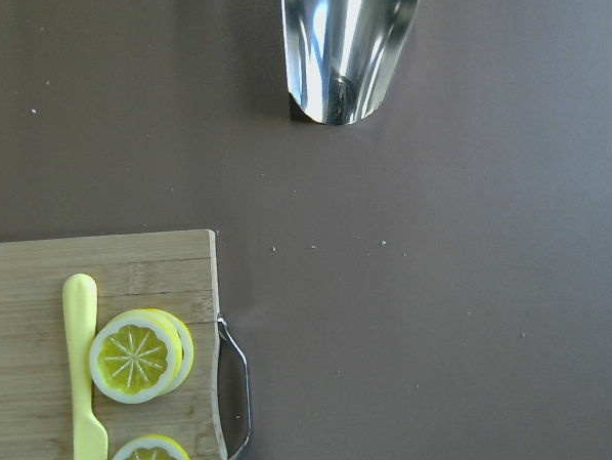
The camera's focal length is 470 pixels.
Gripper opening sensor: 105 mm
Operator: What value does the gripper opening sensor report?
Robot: 105 mm
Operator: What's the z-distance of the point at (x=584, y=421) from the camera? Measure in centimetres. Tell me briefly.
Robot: The z-distance from the camera to the point at (x=584, y=421) is 34.5 cm.
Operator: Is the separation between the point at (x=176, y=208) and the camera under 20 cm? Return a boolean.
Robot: False
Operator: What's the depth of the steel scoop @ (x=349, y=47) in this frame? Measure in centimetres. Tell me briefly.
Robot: The distance from the camera to the steel scoop @ (x=349, y=47) is 33.8 cm.
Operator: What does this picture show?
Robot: A wooden board with a metal handle holds lemon slices and a pale yellow utensil on a dark brown surface, with a shiny metal scoop-like object at the top edge.
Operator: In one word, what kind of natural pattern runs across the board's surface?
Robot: Woodgrain
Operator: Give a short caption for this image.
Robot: Lemon slices on a cutting board
